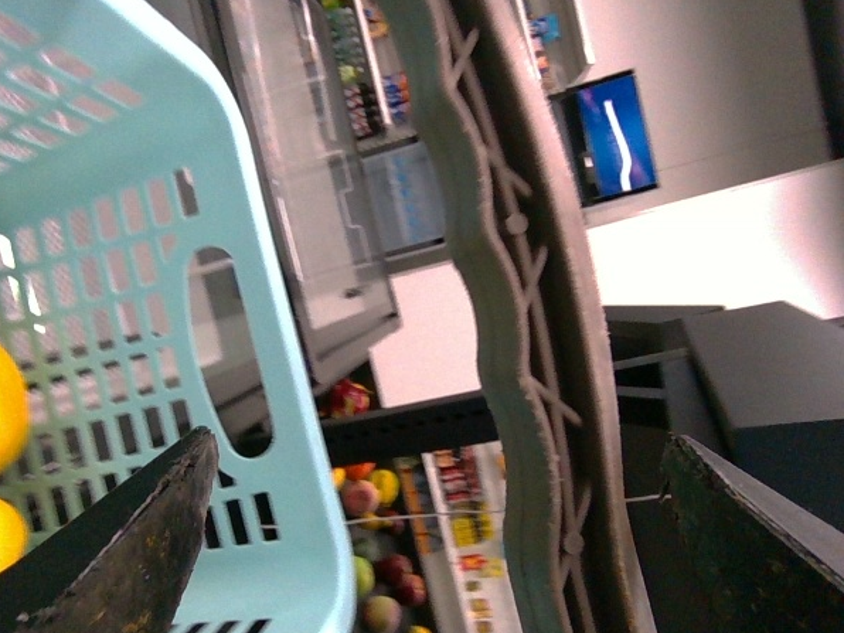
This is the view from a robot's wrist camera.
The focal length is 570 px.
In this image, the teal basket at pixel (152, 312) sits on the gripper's left.
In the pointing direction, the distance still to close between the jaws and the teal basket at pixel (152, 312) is 17 centimeters.
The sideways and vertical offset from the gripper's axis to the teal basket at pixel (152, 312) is 13 centimeters left and 6 centimeters down.
